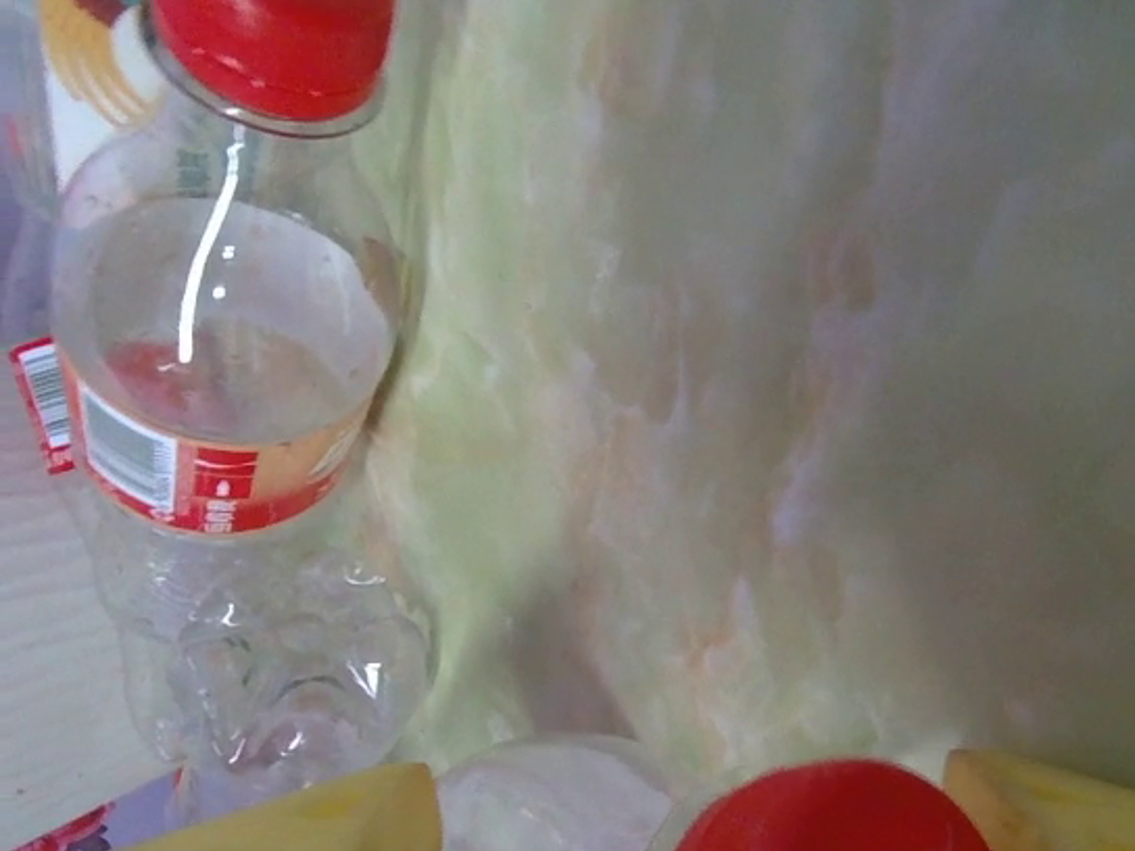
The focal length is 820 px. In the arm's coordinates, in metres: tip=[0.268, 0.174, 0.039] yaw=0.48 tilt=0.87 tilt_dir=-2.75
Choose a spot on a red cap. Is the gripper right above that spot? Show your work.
Red cap: at (295, 51)
Where the gripper would land: (840, 702)
Gap right in the image ≈ -0.065 m
Gap up in the image ≈ 0.083 m
Image right, in the arm's axes = (cos(yaw), sin(yaw)) = (cos(0.48), sin(0.48)) = (0.887, 0.462)
Image up, in the arm's axes = (-sin(yaw), cos(yaw)) = (-0.462, 0.887)
Move = gap right * image right + gap up * image up = -0.065 * (0.887, 0.462) + 0.083 * (-0.462, 0.887) = (-0.096, 0.044) m
New position = tip + move = (0.268, 0.174) + (-0.096, 0.044) = (0.172, 0.218) m
Length of the move = sqrt((-0.096)^2 + 0.044^2) = 0.106 m
Lined up (within 0.02 m)? 0.106 >= 0.02, so no
